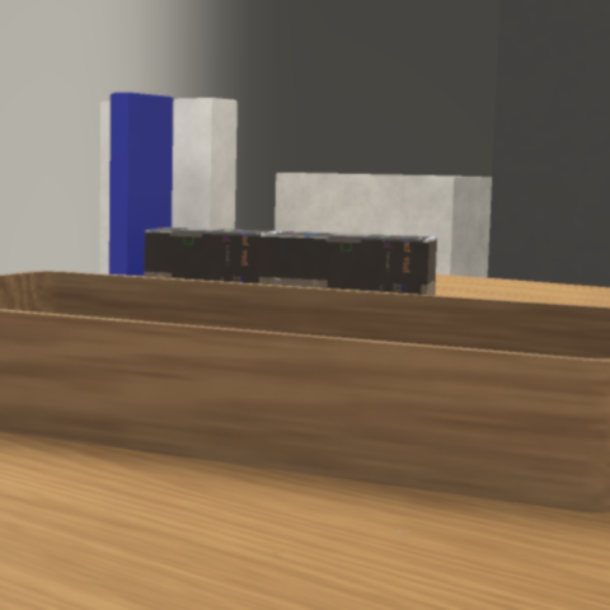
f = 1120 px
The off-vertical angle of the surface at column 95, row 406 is 0 degrees.
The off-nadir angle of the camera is 84 degrees.
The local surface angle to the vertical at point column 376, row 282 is 0 degrees.
